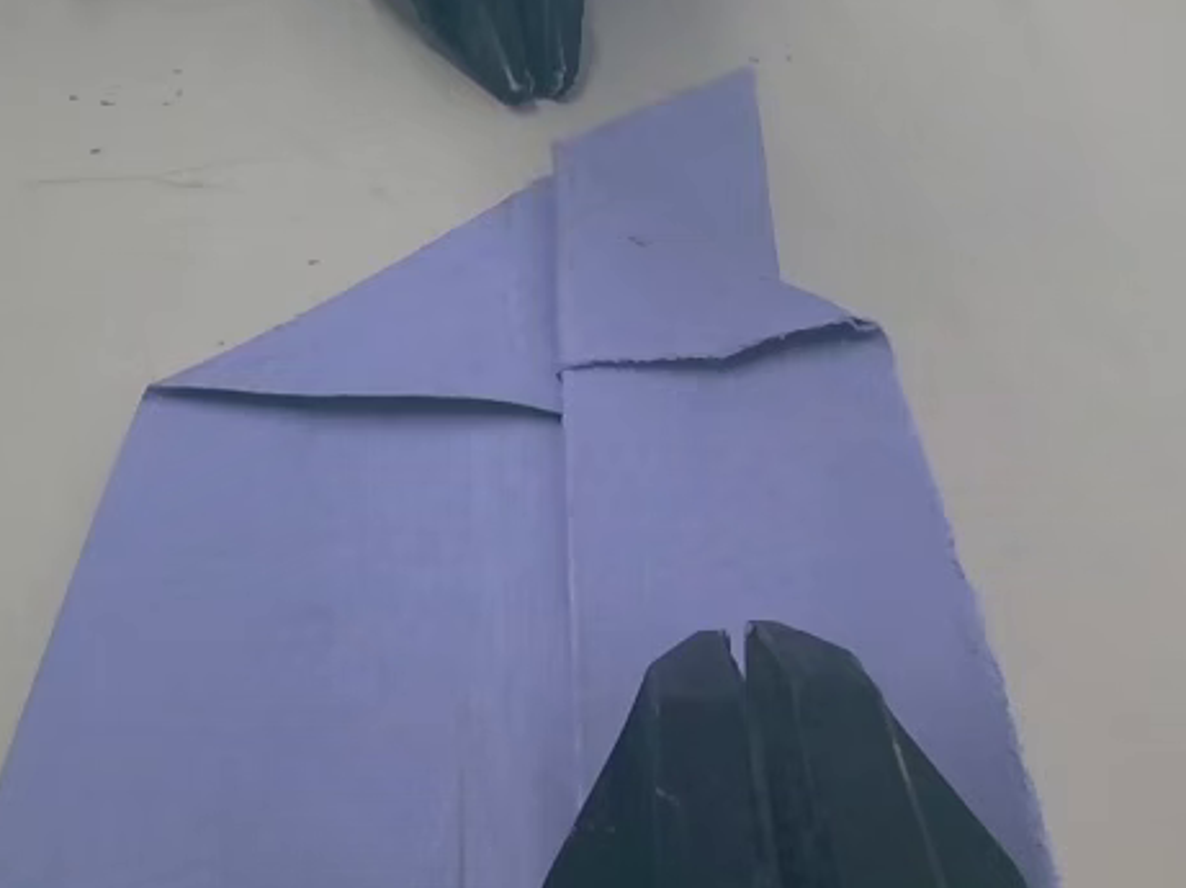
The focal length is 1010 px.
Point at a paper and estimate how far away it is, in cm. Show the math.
Location: (402, 544)
Edges: (0, 780), (933, 487)
Apparent span = √((933 − 0)² + (780 − 487)²) = 978 px
Actual span ≈ 10.2 cm
Depth = focal length × actual span ÷ apparent span = 1010 × 10.2 ÷ 978 = 10.5 cm
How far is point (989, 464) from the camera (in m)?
0.120
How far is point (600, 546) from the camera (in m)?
0.115
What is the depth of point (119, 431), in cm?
11.5
